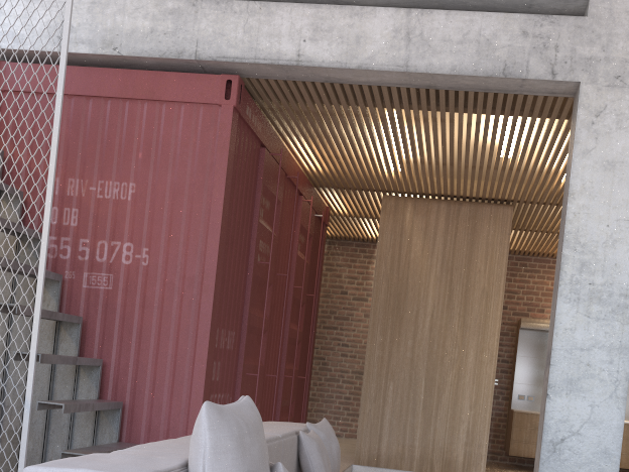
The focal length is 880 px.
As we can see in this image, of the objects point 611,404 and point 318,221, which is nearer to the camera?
point 611,404

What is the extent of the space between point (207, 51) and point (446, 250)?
14.2 ft

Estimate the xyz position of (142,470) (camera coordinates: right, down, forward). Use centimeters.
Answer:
(-46, 61, 228)

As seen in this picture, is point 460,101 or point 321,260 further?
point 321,260

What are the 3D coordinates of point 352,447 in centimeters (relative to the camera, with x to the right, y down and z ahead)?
(53, 296, 1220)

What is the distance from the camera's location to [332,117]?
7.73 m

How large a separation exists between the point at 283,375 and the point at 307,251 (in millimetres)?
1634

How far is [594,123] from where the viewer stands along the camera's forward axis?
616cm

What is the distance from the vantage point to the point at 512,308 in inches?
541

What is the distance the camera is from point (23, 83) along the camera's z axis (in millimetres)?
6981

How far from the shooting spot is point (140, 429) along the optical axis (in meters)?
6.42

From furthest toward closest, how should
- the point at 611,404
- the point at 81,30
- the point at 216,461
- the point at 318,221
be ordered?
the point at 318,221
the point at 81,30
the point at 611,404
the point at 216,461

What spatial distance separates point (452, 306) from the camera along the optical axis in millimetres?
9966

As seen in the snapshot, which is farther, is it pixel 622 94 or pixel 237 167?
pixel 237 167

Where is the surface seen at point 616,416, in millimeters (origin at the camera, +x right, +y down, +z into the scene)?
(2034, 1199, 5804)

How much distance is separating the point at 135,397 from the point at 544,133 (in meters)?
3.96

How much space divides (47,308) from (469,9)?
3.76 meters

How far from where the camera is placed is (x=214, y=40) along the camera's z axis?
22.0 ft

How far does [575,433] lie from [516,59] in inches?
102

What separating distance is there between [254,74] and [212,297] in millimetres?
1693

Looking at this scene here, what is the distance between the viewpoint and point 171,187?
264 inches

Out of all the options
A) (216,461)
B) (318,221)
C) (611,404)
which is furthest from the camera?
(318,221)

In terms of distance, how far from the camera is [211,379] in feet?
21.8
